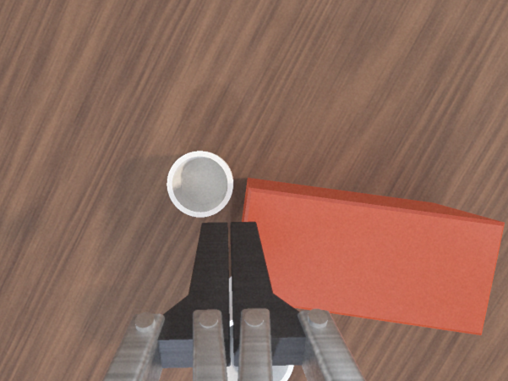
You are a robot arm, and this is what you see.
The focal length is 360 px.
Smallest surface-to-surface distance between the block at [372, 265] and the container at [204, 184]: 7 millimetres
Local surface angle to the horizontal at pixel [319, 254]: 0°
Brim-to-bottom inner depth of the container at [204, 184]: 21 millimetres
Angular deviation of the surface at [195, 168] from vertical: 90°
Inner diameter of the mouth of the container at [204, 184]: 30 millimetres
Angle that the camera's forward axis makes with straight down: 6°
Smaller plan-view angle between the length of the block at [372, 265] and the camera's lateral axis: 8°
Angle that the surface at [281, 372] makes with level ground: 88°
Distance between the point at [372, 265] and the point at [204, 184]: 101 millimetres
